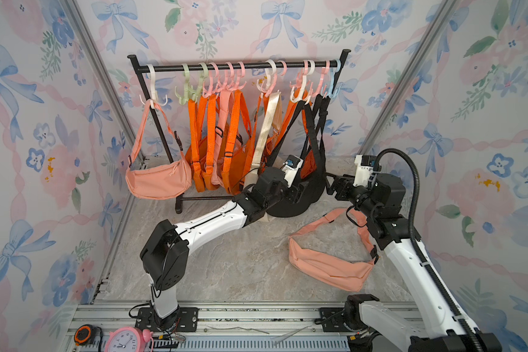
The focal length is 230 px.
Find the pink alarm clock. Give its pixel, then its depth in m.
(129, 337), 0.704 m
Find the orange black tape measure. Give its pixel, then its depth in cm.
(90, 334), 70.5 cm
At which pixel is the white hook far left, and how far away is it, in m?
(154, 99), 0.732 m
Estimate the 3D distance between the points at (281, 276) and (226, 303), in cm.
22.3
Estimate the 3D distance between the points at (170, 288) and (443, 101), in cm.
104.3
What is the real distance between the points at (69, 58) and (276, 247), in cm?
98.6
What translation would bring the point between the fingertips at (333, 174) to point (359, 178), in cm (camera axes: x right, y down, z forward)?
3.2, 1.3, -10.1
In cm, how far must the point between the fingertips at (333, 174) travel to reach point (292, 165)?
18.2
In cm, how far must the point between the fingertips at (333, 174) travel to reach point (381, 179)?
19.7
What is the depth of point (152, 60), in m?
0.882
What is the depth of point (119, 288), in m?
0.824
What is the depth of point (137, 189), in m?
0.904
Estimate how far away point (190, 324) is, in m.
0.745
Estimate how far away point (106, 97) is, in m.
0.951
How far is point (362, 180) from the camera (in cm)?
65.0
